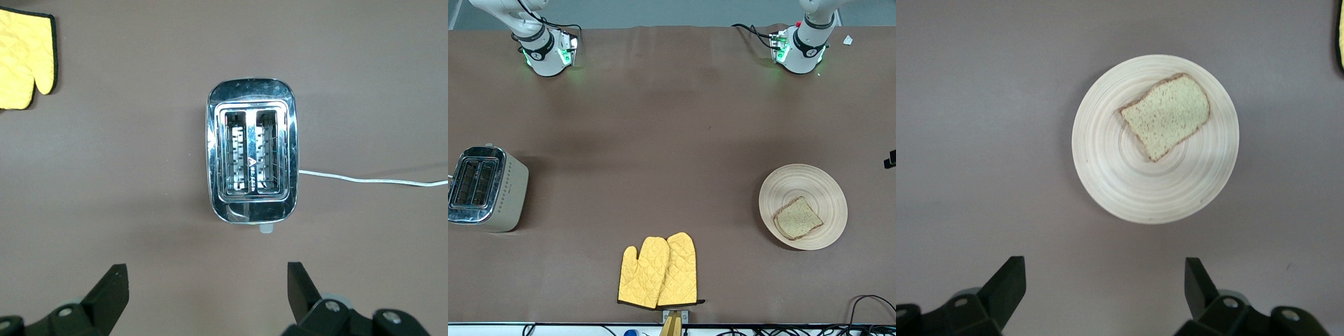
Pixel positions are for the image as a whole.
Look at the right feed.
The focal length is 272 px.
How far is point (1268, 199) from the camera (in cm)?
57.5
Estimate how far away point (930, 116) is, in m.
0.47
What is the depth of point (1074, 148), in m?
0.48
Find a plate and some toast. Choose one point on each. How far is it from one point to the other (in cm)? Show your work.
Plate: pixel (1106, 175), depth ≈ 51.2 cm
Toast: pixel (1166, 115), depth ≈ 48.8 cm
Gap in the image plane ≈ 15.2 cm
Depth gap = 51.2 − 48.8 = 2.4 cm
Distance = √(gap in the image plane² + depth gap²) = √(15.2² + 2.4²) = 15.4 cm
